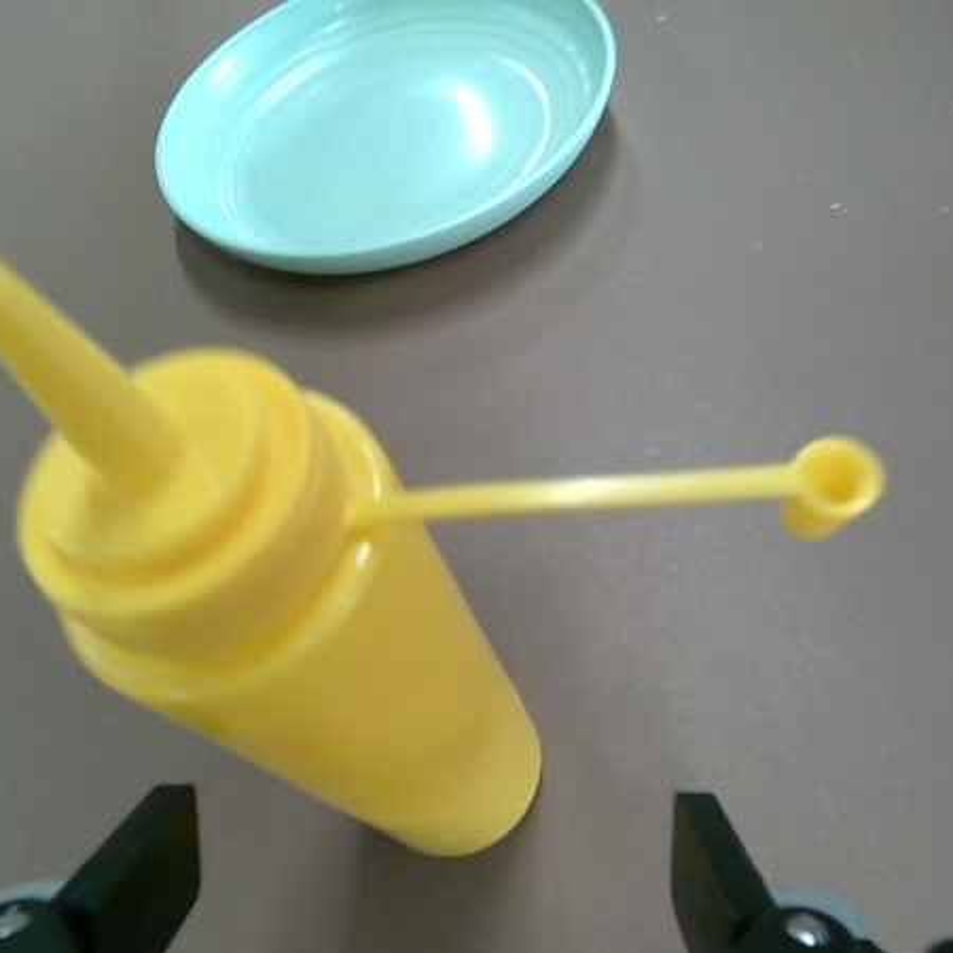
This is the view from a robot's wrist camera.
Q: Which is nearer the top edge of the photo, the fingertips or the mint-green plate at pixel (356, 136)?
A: The mint-green plate at pixel (356, 136)
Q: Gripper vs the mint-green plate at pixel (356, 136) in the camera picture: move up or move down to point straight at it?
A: up
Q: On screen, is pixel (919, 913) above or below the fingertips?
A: Below
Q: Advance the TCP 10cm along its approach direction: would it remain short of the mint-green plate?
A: Yes
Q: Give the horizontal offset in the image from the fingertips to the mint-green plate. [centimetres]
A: 4.9 to the left
